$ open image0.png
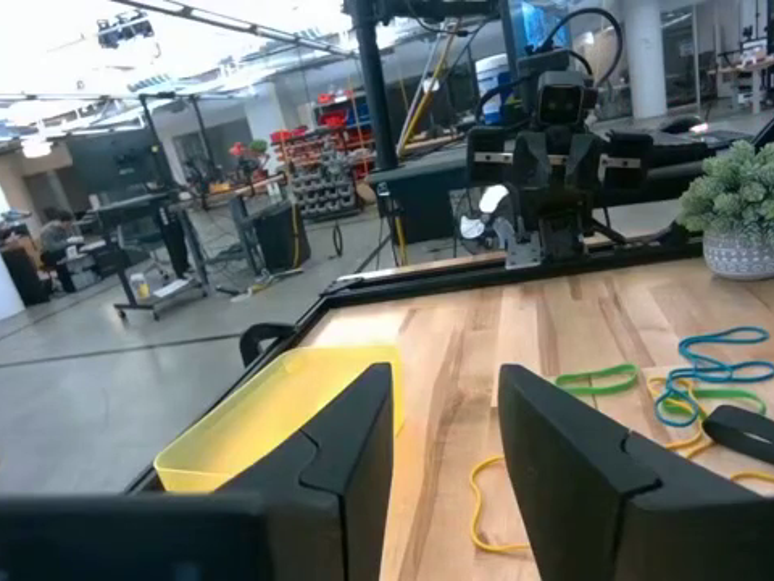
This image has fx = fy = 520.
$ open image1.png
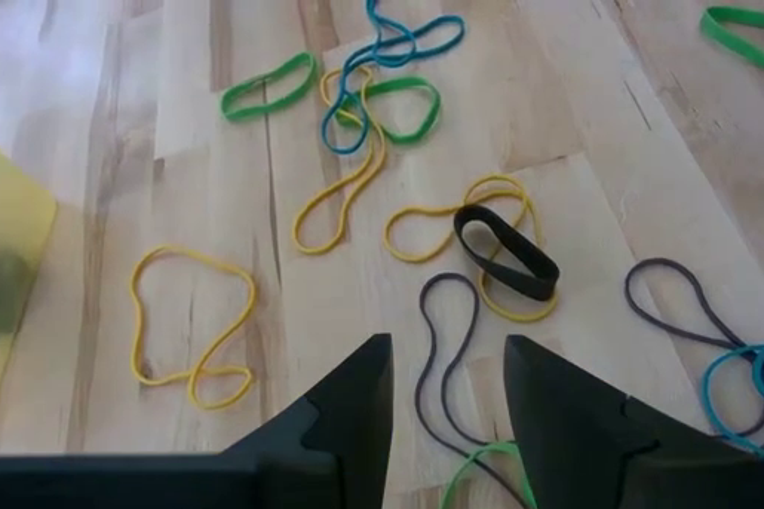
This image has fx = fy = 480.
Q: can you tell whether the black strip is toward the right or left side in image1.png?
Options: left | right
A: right
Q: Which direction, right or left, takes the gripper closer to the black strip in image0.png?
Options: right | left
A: right
